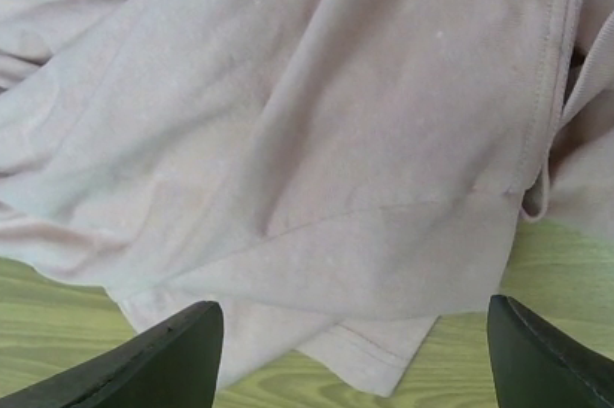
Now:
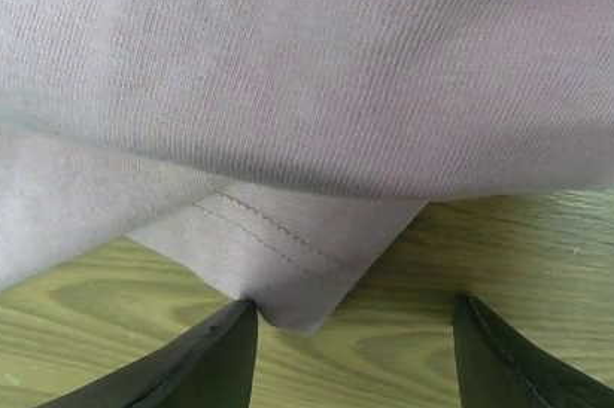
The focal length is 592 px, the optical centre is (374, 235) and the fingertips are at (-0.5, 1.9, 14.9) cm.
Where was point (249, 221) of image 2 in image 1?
[352, 337]
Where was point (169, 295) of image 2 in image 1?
[317, 380]
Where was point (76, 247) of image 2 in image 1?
[274, 355]
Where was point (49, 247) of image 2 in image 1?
[262, 355]
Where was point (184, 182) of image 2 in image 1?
[322, 320]
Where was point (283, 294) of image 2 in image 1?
[371, 374]
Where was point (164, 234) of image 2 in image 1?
[314, 348]
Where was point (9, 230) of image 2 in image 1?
[245, 348]
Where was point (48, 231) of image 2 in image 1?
[262, 347]
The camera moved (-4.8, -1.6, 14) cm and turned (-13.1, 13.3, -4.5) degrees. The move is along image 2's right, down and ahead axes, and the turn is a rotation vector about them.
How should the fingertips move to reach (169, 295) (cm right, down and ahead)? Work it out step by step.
Same point in image 1: (317, 380)
Lens distortion: small
Without the rotation = (317, 380) rotated by (13.1, -13.3, 4.5) degrees = (169, 235)
Parallax in y = 235 - 295 = -60 px
Pixels from centre = 235 - 235 = 0 px
Depth = (focal length · move down - pixels from centre · move ahead) / parallax = (592 · (-1.6) - 0 · 14) / (-60) = (-947.2 - 0) / (-60) = -947.2 / (-60) = 15.8 cm
Right of the camera = (x - centre x) · depth / focal length = (169 - 374) · 15.8 / 592 = -5.5 cm
Down from the camera = (y - centre y) · depth / focal length = (295 - 235) · 15.8 / 592 = 1.6 cm
From the fingertips = (right, down, depth) - fingertips = (-5.5, 1.6, 15.8) - (-0.5, 1.9, 14.9) = (-5.0, -0.3, 0.9) cm
Between the fingers? maybe
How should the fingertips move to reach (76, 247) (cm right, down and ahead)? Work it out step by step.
Same point in image 1: (274, 355)
Lens distortion: small
Without the rotation = (274, 355) rotated by (13.1, -13.3, 4.5) degrees = (123, 207)
Parallax in x = 123 - 76 = 47 px
Pixels from centre = 123 - 374 = -251 px
Depth = (focal length · move right - pixels from centre · move ahead) / parallax = (592 · (-4.8) - (-251) · 14) / 47 = (-2841.6 - (-3514)) / 47 = 672.4 / 47 = 14.3 cm
Right of the camera = (x - centre x) · depth / focal length = (76 - 374) · 14.3 / 592 = -7.2 cm
Down from the camera = (y - centre y) · depth / focal length = (247 - 235) · 14.3 / 592 = 0.3 cm
From the fingertips = (right, down, depth) - fingertips = (-7.2, 0.3, 14.3) - (-0.5, 1.9, 14.9) = (-6.7, -1.6, -0.6) cm
Between the fingers? no
